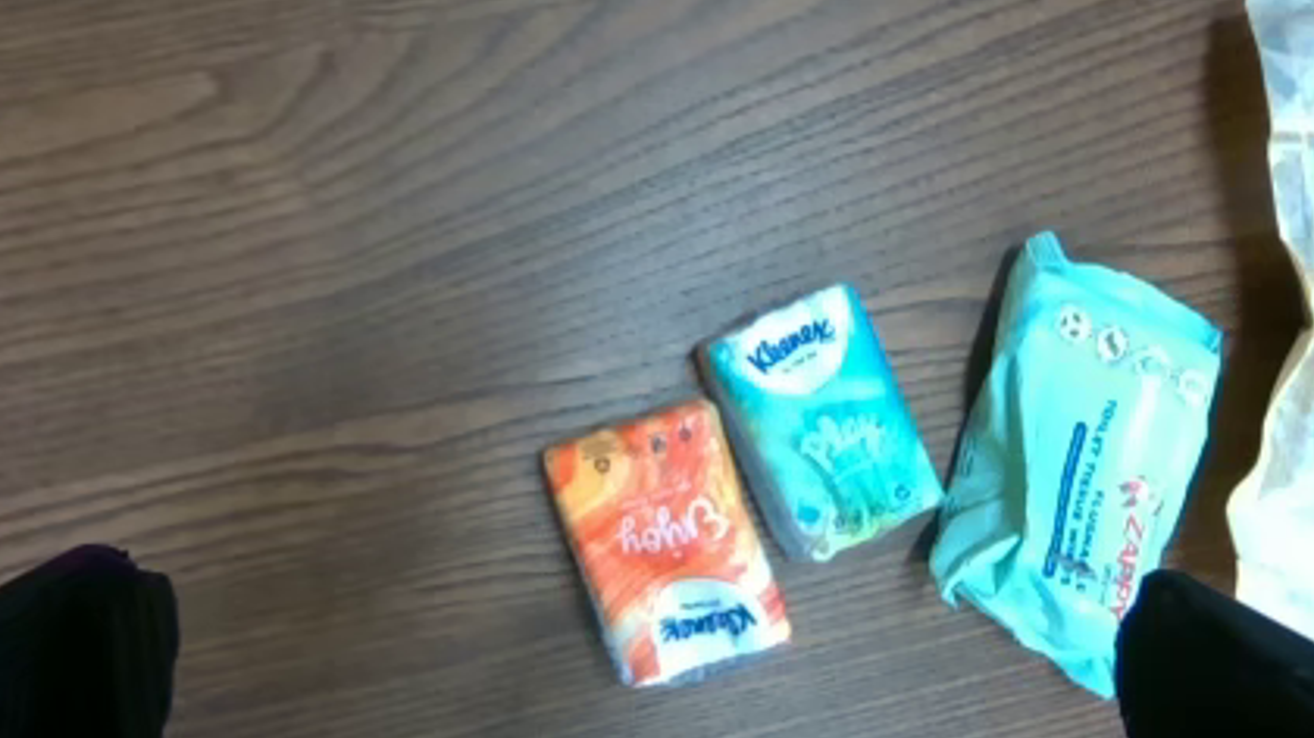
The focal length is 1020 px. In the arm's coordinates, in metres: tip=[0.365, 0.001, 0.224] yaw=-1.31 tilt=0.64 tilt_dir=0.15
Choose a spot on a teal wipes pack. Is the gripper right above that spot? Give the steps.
Teal wipes pack: pixel (1084, 436)
Going straight down, the gripper lands at: (578, 491)
Gap right in the image ≈ 0.156 m
Gap up in the image ≈ 0.016 m
Image right, in the arm's axes = (cos(yaw), sin(yaw)) = (cos(-1.31), sin(-1.31)) = (0.258, -0.966)
Image up, in the arm's axes = (-sin(yaw), cos(yaw)) = (0.966, 0.258)
Move = gap right × image right + gap up × image up = 0.156 × (0.258, -0.966) + 0.016 × (0.966, 0.258) = (0.056, -0.147) m
Target = tip + move = (0.365, 0.001) + (0.056, -0.147) = (0.421, -0.146) m
Distance to move = √(0.056² + (-0.147)²) = 0.157 m
Lined up (within 0.02 m)? 0.157 ≥ 0.02, so no
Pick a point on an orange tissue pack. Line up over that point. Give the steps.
Orange tissue pack: pixel (646, 480)
Going straight down, the gripper lands at: (578, 491)
Gap right in the image ≈ 0.018 m
Gap up in the image ≈ 0.003 m
Image right, in the arm's axes = (cos(yaw), sin(yaw)) = (cos(-1.31), sin(-1.31)) = (0.258, -0.966)
Image up, in the arm's axes = (-sin(yaw), cos(yaw)) = (0.966, 0.258)
Move = gap right × image right + gap up × image up = 0.018 × (0.258, -0.966) + 0.003 × (0.966, 0.258) = (0.008, -0.017) m
Target = tip + move = (0.365, 0.001) + (0.008, -0.017) = (0.373, -0.016) m
Distance to move = √(0.008² + (-0.017)²) = 0.019 m
Lined up before moving (within 0.02 m)? 0.019 < 0.02, so yes
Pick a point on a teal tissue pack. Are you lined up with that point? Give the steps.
Teal tissue pack: pixel (799, 373)
Going straight down, the gripper lands at: (578, 491)
Gap right in the image ≈ 0.064 m
Gap up in the image ≈ 0.035 m
Image right, in the arm's axes = (cos(yaw), sin(yaw)) = (cos(-1.31), sin(-1.31)) = (0.258, -0.966)
Image up, in the arm's axes = (-sin(yaw), cos(yaw)) = (0.966, 0.258)
Move = gap right × image right + gap up × image up = 0.064 × (0.258, -0.966) + 0.035 × (0.966, 0.258) = (0.050, -0.053) m
Target = tip + move = (0.365, 0.001) + (0.050, -0.053) = (0.415, -0.052) m
Distance to move = √(0.050² + (-0.053)²) = 0.073 m
Lined up (within 0.02 m)? 0.073 ≥ 0.02, so no
